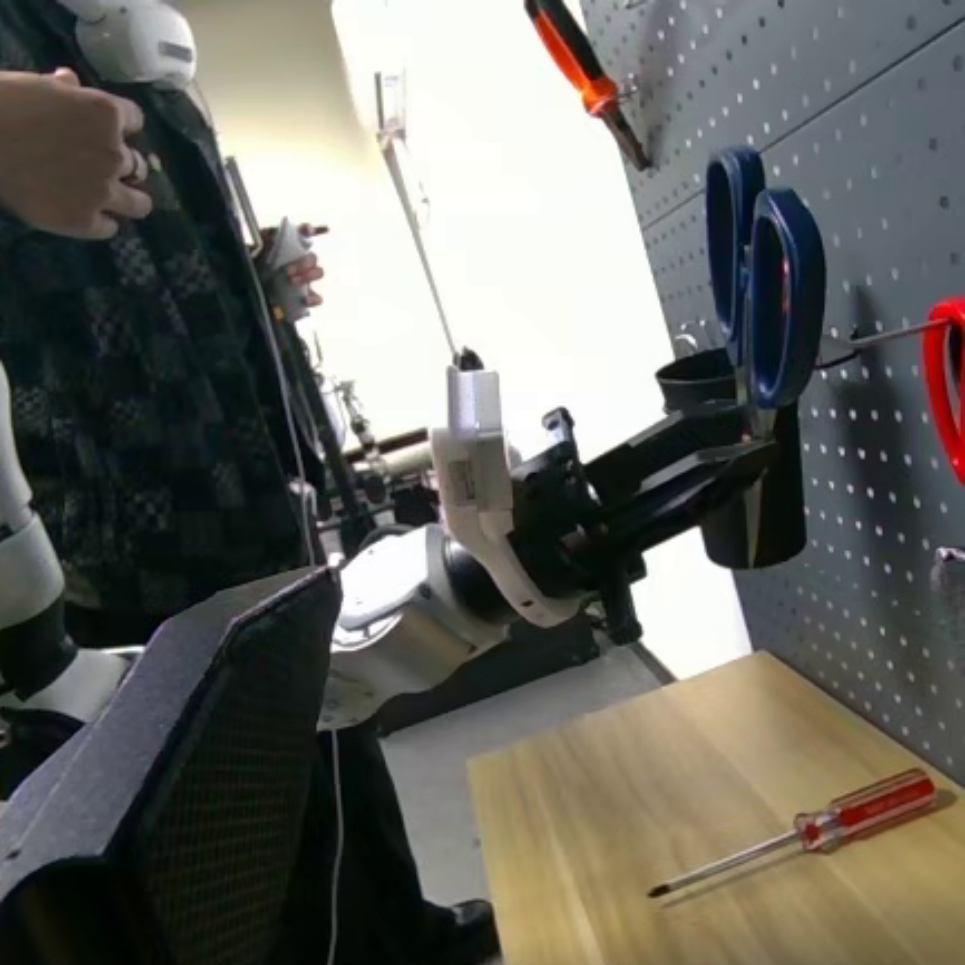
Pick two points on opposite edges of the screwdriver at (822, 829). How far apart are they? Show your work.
Actual size ≈ 17.7 cm
Edge pixels: (657, 897), (933, 784)
Apparent size = sqrt((933 - 657)^2 + (897 - 784)^2) = 298 px
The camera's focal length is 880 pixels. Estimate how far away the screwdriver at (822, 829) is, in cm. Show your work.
Distance from the camera = focal length * actual size / apparent size = 880 * 17.7 / 298 = 52.3 cm
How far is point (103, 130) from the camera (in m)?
0.572
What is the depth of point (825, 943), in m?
0.432
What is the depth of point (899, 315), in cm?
41.5
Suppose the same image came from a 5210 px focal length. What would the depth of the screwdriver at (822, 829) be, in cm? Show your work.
Distance from the camera = focal length * actual size / apparent size = 5210 * 17.7 / 298 = 309.5 cm
